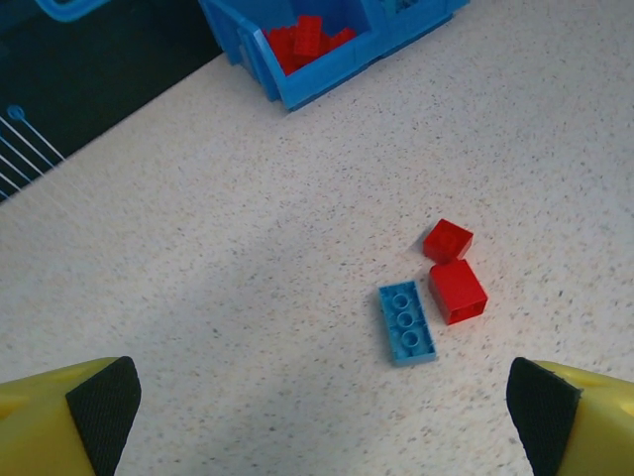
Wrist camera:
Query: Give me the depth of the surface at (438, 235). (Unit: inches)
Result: 13.4 in from the camera.
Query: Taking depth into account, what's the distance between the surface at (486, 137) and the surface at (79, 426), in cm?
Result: Just about 44.4 cm.
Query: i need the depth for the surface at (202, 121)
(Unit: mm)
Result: Somewhere near 550 mm.
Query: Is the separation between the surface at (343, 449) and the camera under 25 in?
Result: Yes
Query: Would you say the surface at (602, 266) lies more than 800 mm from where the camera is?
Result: No
